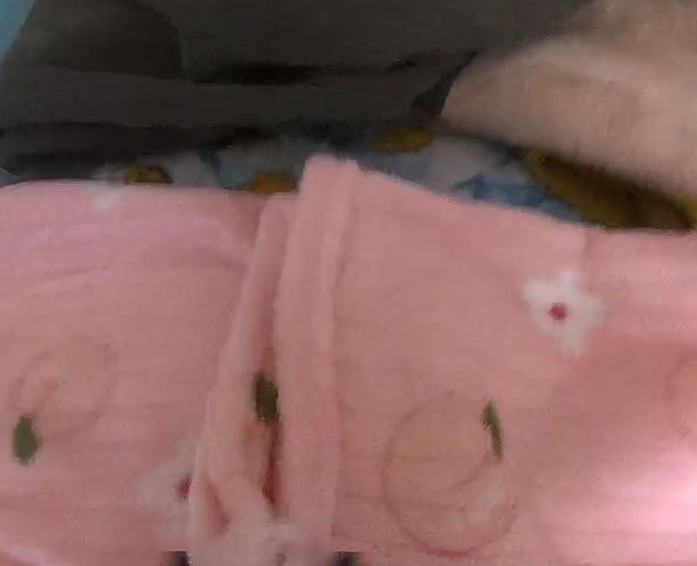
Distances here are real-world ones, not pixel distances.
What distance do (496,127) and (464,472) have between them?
0.156 metres

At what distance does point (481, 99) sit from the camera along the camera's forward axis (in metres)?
0.225

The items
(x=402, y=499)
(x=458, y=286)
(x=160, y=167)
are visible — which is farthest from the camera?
(x=160, y=167)

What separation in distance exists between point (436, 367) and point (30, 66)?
0.220m

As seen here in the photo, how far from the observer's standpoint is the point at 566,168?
0.254 metres

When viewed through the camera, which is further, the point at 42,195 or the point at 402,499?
the point at 42,195

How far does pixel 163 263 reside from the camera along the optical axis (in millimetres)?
190

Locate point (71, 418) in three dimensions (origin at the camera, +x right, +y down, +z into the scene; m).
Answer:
(-0.096, 0.044, 0.162)

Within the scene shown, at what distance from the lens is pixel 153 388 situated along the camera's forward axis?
170 millimetres

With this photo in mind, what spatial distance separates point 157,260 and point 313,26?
10.4 cm

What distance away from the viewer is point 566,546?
6.04 inches

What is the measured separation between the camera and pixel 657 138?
7.68 inches

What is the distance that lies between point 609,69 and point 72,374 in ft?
0.803

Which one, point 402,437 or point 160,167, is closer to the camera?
point 402,437

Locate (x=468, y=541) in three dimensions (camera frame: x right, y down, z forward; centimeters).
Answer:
(4.0, 7.8, 15.1)

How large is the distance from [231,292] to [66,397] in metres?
0.069

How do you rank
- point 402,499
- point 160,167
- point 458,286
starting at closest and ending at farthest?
point 402,499, point 458,286, point 160,167

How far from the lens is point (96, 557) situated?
0.145m

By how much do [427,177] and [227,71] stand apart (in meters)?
0.105

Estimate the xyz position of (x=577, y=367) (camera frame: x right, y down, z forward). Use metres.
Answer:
(0.083, 0.026, 0.180)

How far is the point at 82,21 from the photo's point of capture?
0.201m

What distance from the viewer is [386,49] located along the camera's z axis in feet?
0.590
